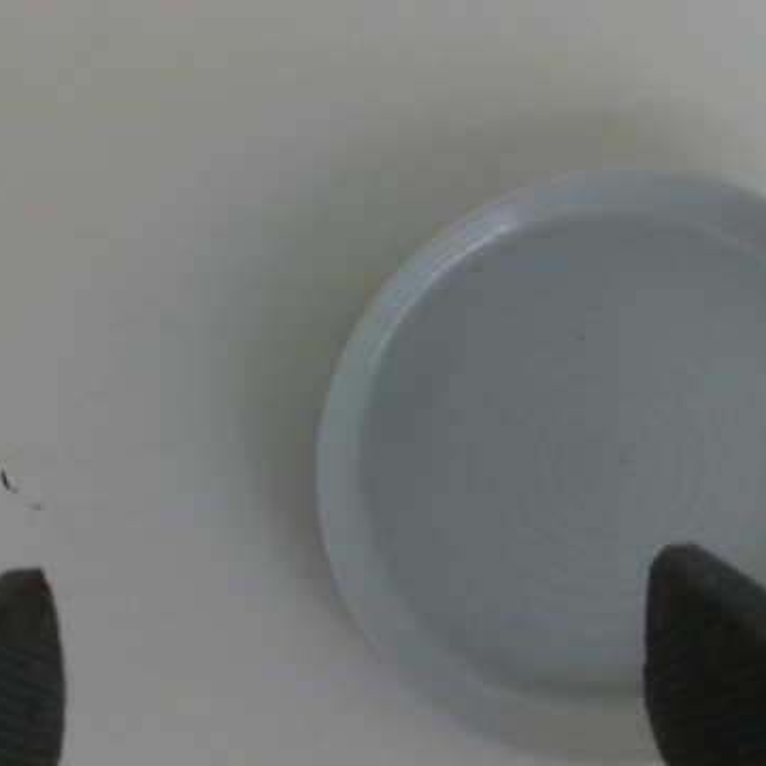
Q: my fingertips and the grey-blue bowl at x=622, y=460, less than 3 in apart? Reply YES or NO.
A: NO
